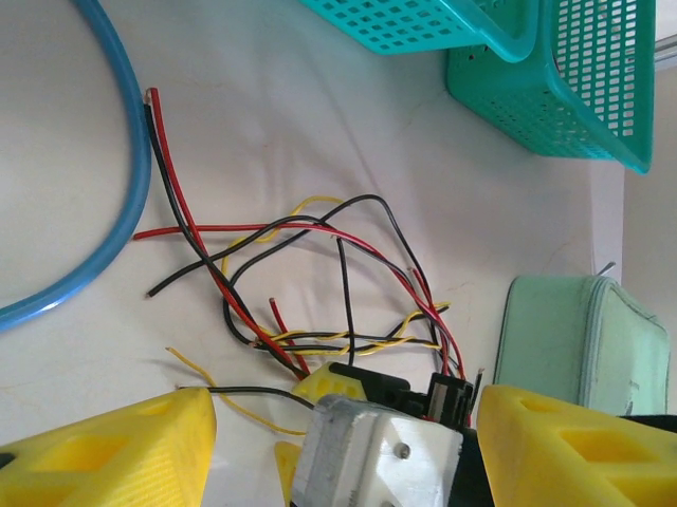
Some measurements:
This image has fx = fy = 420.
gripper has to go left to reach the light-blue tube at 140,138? Yes.
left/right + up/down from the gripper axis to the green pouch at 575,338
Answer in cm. 21.1 centimetres right, 16.0 centimetres down.
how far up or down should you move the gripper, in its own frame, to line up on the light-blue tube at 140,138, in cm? 3.4 centimetres up.
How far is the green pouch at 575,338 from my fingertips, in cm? Roughly 35.4 centimetres.
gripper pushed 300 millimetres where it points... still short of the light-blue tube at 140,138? No.
